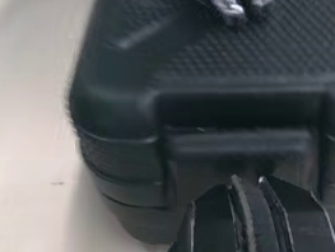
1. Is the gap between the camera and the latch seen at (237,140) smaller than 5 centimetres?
no
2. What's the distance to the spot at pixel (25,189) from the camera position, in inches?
6.3 inches, roughly.
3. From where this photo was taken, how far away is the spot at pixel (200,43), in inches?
Roughly 4.2 inches.
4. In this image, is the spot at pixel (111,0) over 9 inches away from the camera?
no
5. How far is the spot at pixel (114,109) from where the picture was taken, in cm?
Close to 10.4 centimetres.
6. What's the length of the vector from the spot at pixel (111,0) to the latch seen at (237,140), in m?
I get 0.046 metres.
